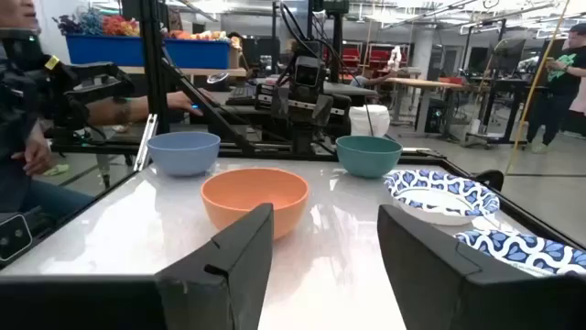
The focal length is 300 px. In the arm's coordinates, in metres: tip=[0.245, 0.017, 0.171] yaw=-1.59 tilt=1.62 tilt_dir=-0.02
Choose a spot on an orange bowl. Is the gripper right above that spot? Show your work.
Orange bowl: at (239, 189)
Spot straight below the gripper: below the image
Offset right in the image ~ -0.101 m
Offset up in the image ~ 0.379 m
Image right, in the arm's axes = (cos(yaw), sin(yaw)) = (cos(-1.59), sin(-1.59)) = (-0.019, -1.000)
Image up, in the arm's axes = (-sin(yaw), cos(yaw)) = (1.000, -0.019)
Move = offset right * image right + offset up * image up = -0.101 * (-0.019, -1.000) + 0.379 * (1.000, -0.019) = (0.381, 0.094) m
Target = tip + move = (0.245, 0.017) + (0.381, 0.094) = (0.626, 0.111) m
Distance to move = sqrt(0.381**2 + 0.094**2) = 0.392 m
Lined up (within 0.02 m)? 0.392 >= 0.02, so no
